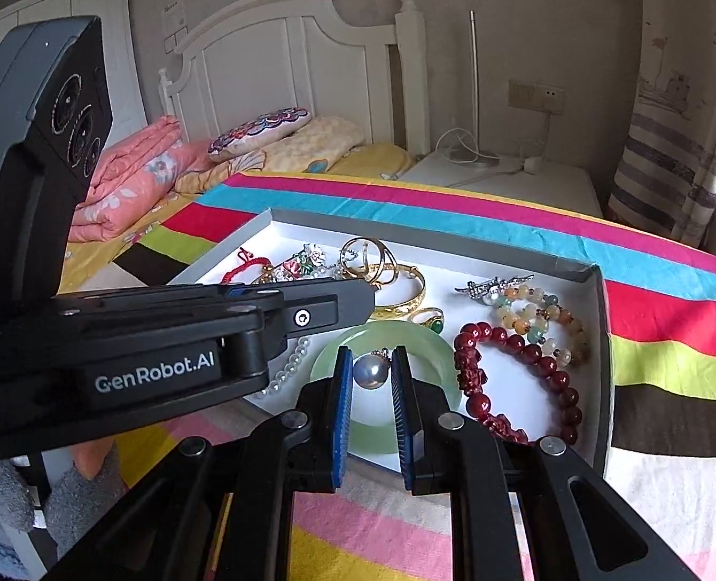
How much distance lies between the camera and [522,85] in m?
0.75

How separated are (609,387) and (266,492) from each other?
0.15 m

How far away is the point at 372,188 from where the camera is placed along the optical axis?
39.3 centimetres

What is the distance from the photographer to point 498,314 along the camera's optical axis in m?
0.20

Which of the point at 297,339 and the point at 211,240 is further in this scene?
the point at 211,240

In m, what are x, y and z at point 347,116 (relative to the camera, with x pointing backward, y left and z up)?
(-1.075, 0.044, 0.628)

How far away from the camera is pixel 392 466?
0.14 m

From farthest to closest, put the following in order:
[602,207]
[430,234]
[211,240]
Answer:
[602,207] → [211,240] → [430,234]

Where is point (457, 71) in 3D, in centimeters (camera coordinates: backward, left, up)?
(-82.8, -30.5, 68.1)

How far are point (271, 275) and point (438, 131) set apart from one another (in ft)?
3.13

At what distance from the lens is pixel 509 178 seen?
0.75 metres

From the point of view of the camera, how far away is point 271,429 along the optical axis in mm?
73

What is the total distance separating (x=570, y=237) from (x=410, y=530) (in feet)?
0.93

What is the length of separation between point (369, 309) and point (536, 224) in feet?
0.81

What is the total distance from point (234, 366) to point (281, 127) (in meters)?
1.04

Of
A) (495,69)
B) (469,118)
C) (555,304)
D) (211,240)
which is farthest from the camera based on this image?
(469,118)

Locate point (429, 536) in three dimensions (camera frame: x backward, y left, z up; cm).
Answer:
(-11.1, -3.0, -10.7)

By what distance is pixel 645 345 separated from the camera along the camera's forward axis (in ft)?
0.52

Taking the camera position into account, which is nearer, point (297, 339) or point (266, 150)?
point (297, 339)

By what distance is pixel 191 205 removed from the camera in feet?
1.45

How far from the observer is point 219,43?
1080mm

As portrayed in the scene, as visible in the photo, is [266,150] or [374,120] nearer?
[266,150]

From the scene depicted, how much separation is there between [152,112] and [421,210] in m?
2.25
